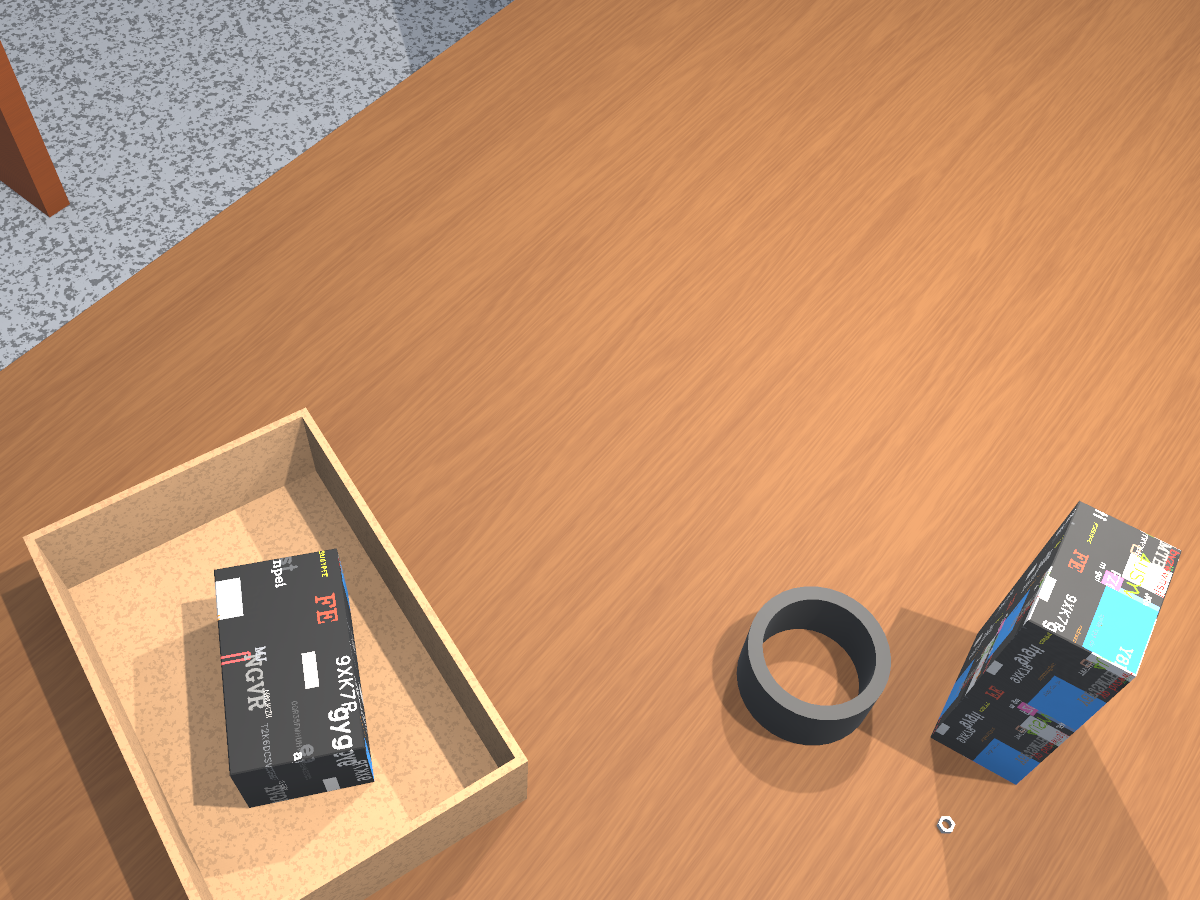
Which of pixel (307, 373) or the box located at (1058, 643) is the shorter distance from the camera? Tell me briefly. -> Going with the box located at (1058, 643).
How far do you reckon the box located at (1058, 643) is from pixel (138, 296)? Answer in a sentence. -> It's about 74.6 cm.
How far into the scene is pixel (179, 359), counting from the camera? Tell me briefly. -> Estimated at 96.6 cm.
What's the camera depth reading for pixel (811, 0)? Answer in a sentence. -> The camera is 126.0 cm from pixel (811, 0).
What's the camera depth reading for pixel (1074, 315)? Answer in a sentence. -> It's 104.8 cm away.
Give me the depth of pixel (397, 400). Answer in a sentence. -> I'd estimate 95.7 cm.
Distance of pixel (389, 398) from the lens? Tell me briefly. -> Depth: 95.8 cm.
